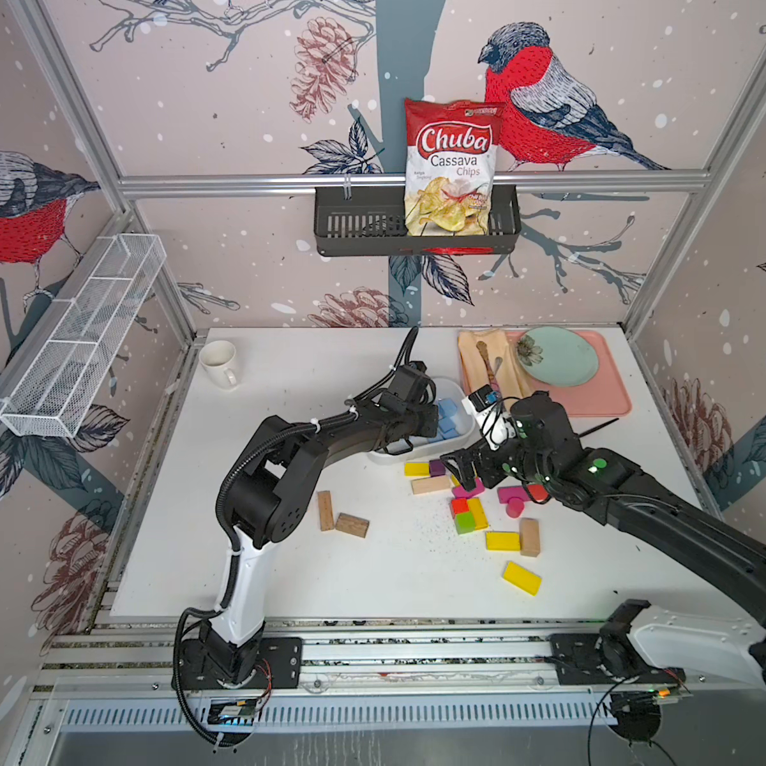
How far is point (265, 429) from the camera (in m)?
0.570
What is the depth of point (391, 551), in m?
0.863
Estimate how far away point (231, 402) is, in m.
1.092
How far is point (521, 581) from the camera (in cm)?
82.3
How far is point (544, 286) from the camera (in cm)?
117.9
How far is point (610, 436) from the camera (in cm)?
102.3
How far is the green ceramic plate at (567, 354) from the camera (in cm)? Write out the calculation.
Edge pixels: (540, 359), (594, 350)
Actual span ≈ 13.8 cm
Span in the image = sqrt((594 - 540)^2 + (359 - 350)^2) = 55 px
Focal length ≈ 460 px
Distance = focal length * actual span / span in the image = 460 * 13.8 / 55 = 115.4 cm
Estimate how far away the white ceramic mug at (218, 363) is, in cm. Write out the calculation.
Edge pixels: (218, 339), (218, 387)
Actual span ≈ 11.0 cm
Span in the image = 387 - 339 = 48 px
Distance = focal length * actual span / span in the image = 460 * 11.0 / 48 = 105.4 cm
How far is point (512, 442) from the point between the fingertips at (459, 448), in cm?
12.5
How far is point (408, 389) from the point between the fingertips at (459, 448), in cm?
13.6
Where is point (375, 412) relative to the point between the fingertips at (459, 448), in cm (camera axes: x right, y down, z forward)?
-14.4, -6.7, -5.8
